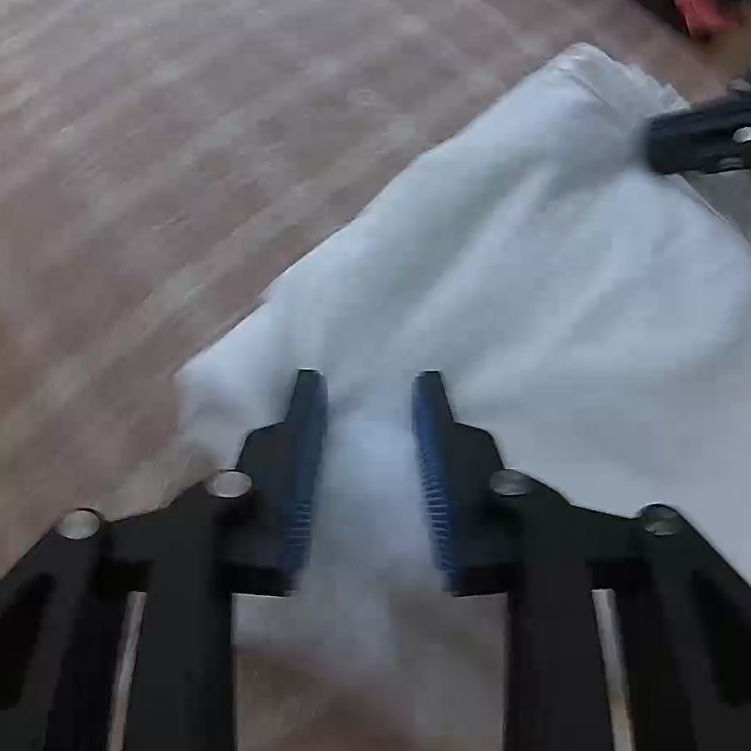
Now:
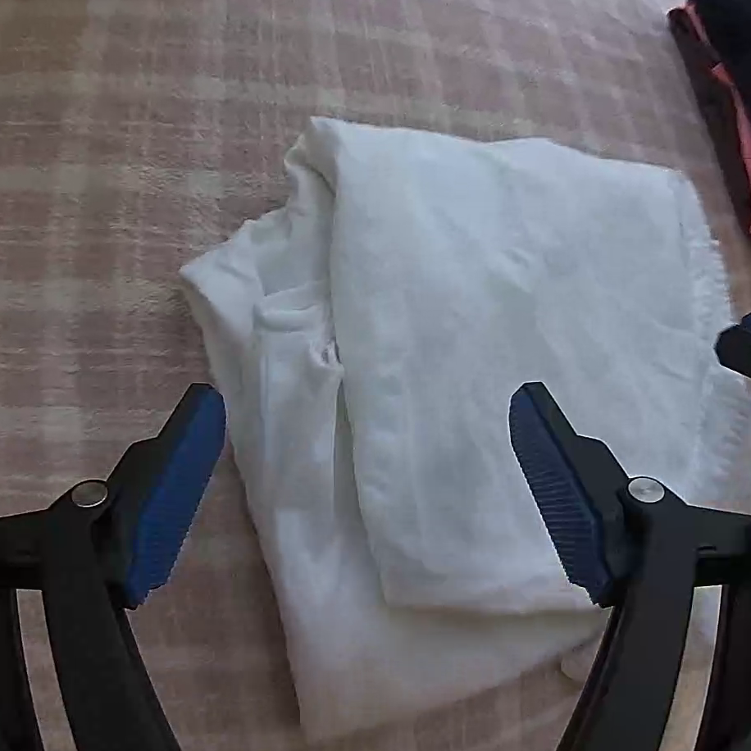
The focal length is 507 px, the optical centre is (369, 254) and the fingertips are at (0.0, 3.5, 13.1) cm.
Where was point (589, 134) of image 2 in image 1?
[474, 71]
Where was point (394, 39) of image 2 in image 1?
[200, 152]
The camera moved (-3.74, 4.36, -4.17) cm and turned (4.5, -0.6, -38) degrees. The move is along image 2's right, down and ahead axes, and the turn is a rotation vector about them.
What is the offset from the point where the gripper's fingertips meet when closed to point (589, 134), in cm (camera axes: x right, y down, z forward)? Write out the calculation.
Same point in image 1: (474, 71)
Lens distortion: too large to triangulate
Depth by eye ≈ 23.3 cm
Right of the camera ≈ 11.1 cm
Down from the camera ≈ -6.0 cm
Offset = (right, down, depth) − fingertips = (11.1, -6.0, 23.3) − (0.0, 3.5, 13.1) = (11.1, -9.5, 10.2) cm
Is that point where the fingertips would close? no
